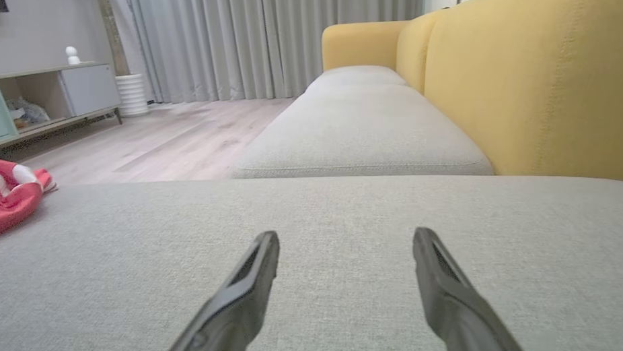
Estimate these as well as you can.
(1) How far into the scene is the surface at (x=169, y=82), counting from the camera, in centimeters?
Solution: It's 403.5 cm away.
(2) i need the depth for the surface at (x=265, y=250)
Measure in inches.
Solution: Close to 3.9 in.
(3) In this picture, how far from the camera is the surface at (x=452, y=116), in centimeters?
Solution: Its depth is about 105.6 cm.
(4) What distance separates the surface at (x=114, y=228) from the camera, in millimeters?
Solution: It's 377 mm away.
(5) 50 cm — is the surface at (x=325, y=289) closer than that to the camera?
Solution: yes
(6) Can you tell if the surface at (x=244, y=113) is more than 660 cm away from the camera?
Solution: no
